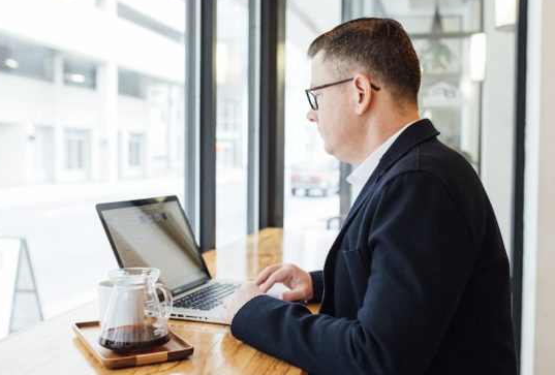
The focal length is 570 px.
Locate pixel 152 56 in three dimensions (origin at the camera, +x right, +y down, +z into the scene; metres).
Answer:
(-0.45, -0.47, 2.06)

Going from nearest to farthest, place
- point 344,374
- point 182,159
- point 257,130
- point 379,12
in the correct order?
point 344,374
point 182,159
point 257,130
point 379,12

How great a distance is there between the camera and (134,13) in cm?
193

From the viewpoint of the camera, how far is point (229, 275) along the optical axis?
1865 mm

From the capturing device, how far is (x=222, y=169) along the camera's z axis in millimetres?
2632

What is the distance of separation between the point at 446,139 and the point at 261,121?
4.27 ft

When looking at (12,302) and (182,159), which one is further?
(182,159)

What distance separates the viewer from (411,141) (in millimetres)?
1100

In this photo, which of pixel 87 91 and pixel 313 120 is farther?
pixel 87 91

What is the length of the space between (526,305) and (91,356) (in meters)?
1.93

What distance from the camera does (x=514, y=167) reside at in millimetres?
2479

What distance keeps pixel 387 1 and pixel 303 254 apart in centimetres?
219

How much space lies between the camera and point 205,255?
89.0 inches

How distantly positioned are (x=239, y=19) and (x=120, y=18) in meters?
1.16

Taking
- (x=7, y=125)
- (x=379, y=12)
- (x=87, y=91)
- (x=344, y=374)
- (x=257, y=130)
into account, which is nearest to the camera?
(x=344, y=374)

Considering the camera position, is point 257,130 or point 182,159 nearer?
point 182,159

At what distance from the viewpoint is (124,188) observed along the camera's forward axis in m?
1.89

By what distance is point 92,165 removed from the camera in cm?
171

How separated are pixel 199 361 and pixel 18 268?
625 mm

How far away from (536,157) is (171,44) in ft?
4.94

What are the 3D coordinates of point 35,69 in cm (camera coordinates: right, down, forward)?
(-63, -30, 147)

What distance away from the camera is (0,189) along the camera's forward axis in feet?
4.50

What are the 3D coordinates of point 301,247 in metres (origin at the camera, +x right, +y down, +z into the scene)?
(0.11, 0.27, 2.54)
